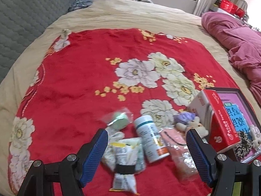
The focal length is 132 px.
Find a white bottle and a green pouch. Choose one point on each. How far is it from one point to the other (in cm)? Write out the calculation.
White bottle: pixel (149, 137), depth ≈ 28.1 cm
Green pouch: pixel (118, 120), depth ≈ 28.7 cm
Offset across the image ≈ 7.8 cm
Depth offset = 28.7 - 28.1 = 0.6 cm
Total distance = √(offset across the image² + depth offset²) = √(7.8² + 0.6²) = 7.8 cm
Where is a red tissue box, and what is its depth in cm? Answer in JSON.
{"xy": [219, 120], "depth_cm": 29.2}
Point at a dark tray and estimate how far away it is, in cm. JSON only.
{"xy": [239, 93], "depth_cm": 50.2}
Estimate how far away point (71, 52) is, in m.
0.473
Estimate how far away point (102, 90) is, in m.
0.382
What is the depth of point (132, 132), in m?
0.315
